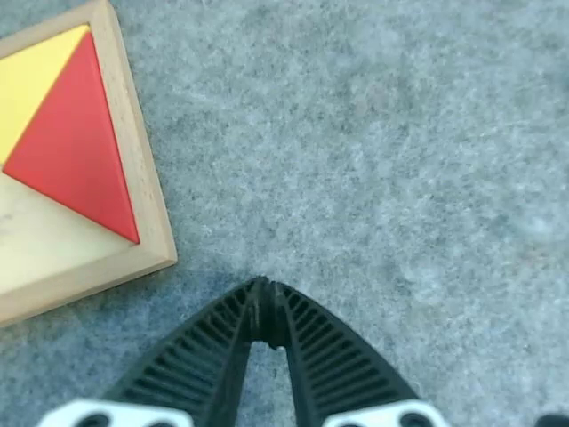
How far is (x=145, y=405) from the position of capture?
7.9cm

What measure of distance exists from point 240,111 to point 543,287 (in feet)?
0.408

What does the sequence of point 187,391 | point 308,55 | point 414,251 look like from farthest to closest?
point 308,55, point 414,251, point 187,391

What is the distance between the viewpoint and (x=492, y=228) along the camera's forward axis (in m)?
0.136

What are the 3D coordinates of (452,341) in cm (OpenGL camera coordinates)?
(5.1, -4.1, -13.1)

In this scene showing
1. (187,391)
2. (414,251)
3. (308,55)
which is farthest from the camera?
(308,55)

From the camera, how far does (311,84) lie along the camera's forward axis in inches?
6.22

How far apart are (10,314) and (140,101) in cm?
9.5

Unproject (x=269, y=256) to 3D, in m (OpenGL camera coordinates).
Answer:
(-0.009, -0.016, -0.146)

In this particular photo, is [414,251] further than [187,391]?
Yes

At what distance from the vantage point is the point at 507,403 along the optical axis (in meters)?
0.124

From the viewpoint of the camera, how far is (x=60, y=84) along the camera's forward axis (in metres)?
0.163

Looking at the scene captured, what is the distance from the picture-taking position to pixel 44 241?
0.156 meters

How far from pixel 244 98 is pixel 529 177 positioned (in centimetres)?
10.9

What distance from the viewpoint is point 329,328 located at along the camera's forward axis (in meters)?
0.104

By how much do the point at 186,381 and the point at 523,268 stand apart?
11.0 cm

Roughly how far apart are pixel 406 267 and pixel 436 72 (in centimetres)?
7.4

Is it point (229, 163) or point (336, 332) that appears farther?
point (229, 163)

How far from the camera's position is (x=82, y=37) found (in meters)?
0.167

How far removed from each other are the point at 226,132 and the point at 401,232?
0.254ft

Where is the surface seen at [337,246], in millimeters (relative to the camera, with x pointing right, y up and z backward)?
(15, -12, -143)

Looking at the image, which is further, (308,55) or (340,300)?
(308,55)

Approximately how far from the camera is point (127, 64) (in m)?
0.168
